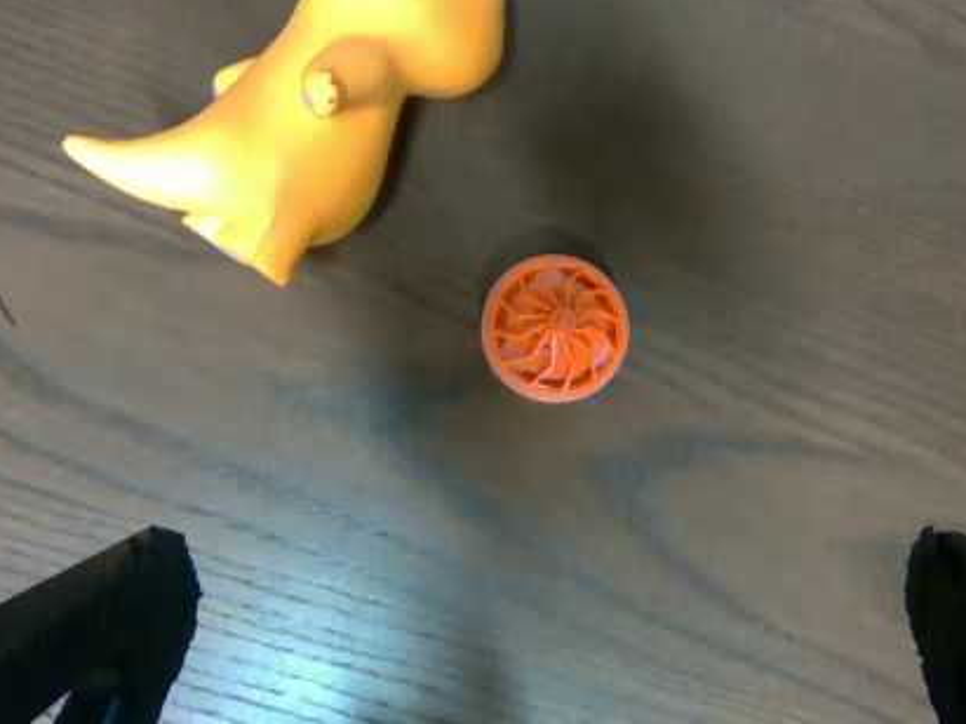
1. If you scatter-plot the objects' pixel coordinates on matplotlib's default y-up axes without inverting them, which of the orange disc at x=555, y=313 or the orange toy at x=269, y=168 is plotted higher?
The orange disc
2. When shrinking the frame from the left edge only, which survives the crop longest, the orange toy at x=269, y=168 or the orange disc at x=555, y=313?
The orange disc
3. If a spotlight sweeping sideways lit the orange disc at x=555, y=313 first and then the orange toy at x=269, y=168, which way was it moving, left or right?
Left
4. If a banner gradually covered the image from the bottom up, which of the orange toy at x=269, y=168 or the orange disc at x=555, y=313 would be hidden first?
The orange disc
